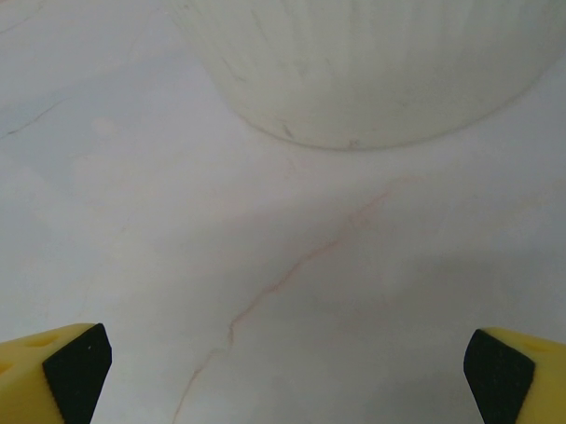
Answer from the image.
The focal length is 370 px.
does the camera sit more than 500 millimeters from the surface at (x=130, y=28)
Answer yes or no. No
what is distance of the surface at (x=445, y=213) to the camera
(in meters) 0.162 meters
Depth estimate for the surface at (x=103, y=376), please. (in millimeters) 94 millimeters
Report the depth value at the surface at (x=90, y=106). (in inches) 10.8 inches
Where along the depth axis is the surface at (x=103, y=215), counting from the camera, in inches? 8.6 inches
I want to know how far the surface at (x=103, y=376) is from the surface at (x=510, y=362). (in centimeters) 9.7 centimeters
